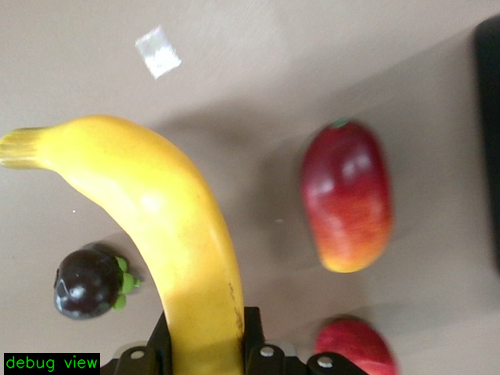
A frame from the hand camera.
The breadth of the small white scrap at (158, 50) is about 2.5 cm.
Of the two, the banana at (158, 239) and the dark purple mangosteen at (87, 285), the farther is the dark purple mangosteen.
